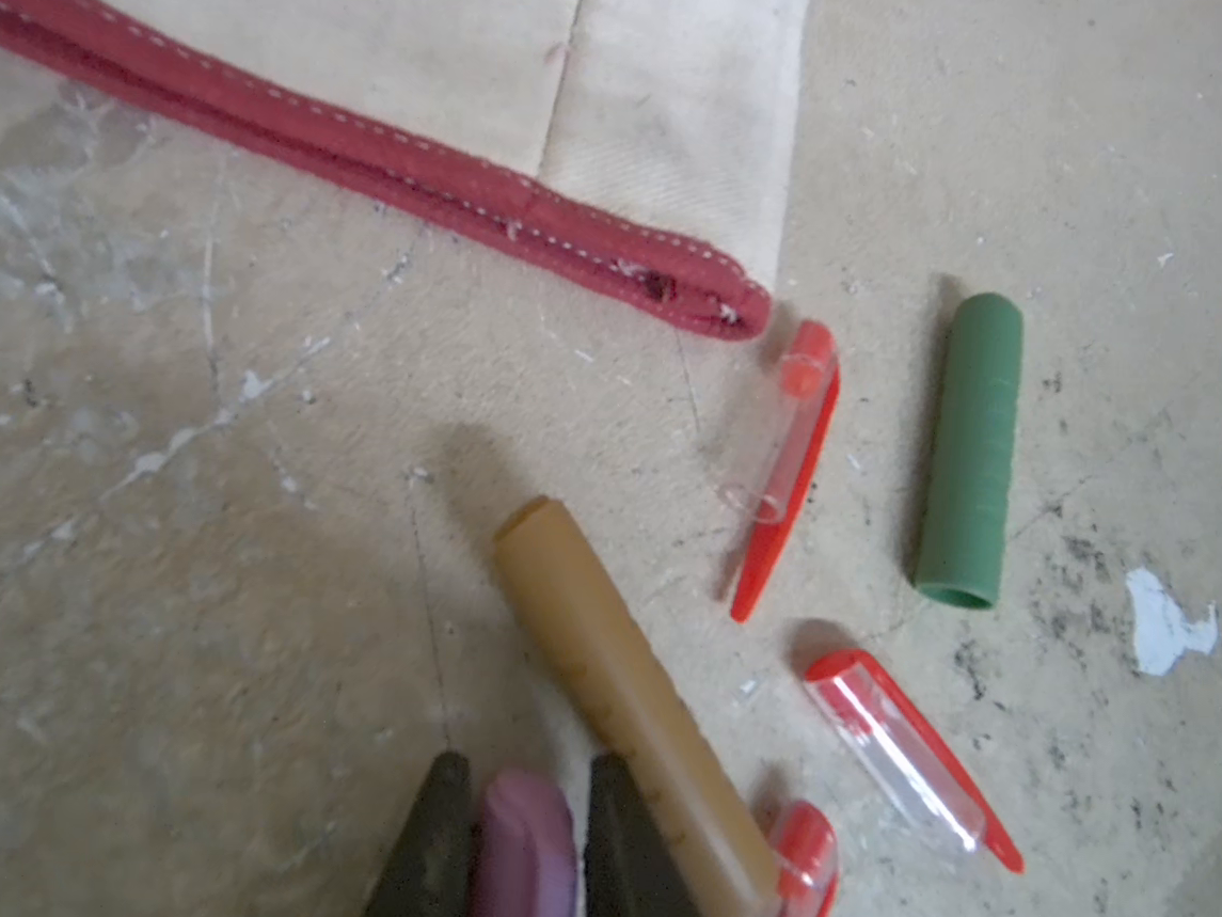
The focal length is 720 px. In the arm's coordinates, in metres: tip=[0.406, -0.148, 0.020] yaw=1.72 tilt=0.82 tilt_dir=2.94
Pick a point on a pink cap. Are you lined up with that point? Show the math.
Pink cap: at (523, 896)
Where the gripper would land if lowered straight down: (527, 801)
Gap right in the image ≈ -0.005 m
Gap up in the image ≈ -0.006 m
Image right, in the arm's axes = (cos(yaw), sin(yaw)) = (cos(1.72), sin(1.72)) = (-0.149, 0.989)
Image up, in the arm's axes = (-sin(yaw), cos(yaw)) = (-0.989, -0.149)
Move = gap right * image right + gap up * image up = -0.005 * (-0.149, 0.989) + (-0.006) * (-0.989, -0.149) = (0.007, -0.004) m
Goal = tip + move = (0.406, -0.148) + (0.007, -0.004) = (0.413, -0.152) m
Distance to move = sqrt(0.007^2 + (-0.004)^2) = 0.008 m
Lined up (within 0.02 m)? 0.008 < 0.02, so yes
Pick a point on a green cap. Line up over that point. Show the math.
Green cap: at (971, 447)
Where the gripper would land if lowered straight down: (527, 801)
Gap right in the image ≈ 0.085 m
Gap up in the image ≈ 0.050 m
Image right, in the arm's axes = (cos(yaw), sin(yaw)) = (cos(1.72), sin(1.72)) = (-0.149, 0.989)
Image up, in the arm's axes = (-sin(yaw), cos(yaw)) = (-0.989, -0.149)
Move = gap right * image right + gap up * image up = 0.085 * (-0.149, 0.989) + 0.050 * (-0.989, -0.149) = (-0.062, 0.077) m
Goal = tip + move = (0.406, -0.148) + (-0.062, 0.077) = (0.344, -0.071) m
Distance to move = sqrt((-0.062)^2 + 0.077^2) = 0.099 m
Lined up to begin with (within 0.02 m)? 0.099 >= 0.02, so no
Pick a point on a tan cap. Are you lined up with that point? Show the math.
Tan cap: at (624, 704)
Where the gripper would land if lowered straight down: (527, 801)
Gap right in the image ≈ 0.011 m
Gap up in the image ≈ 0.012 m
Image right, in the arm's axes = (cos(yaw), sin(yaw)) = (cos(1.72), sin(1.72)) = (-0.149, 0.989)
Image up, in the arm's axes = (-sin(yaw), cos(yaw)) = (-0.989, -0.149)
Move = gap right * image right + gap up * image up = 0.011 * (-0.149, 0.989) + 0.012 * (-0.989, -0.149) = (-0.014, 0.009) m
Goal = tip + move = (0.406, -0.148) + (-0.014, 0.009) = (0.392, -0.139) m
Distance to move = sqrt((-0.014)^2 + 0.009^2) = 0.017 m
Lined up (within 0.02 m)? 0.017 < 0.02, so yes
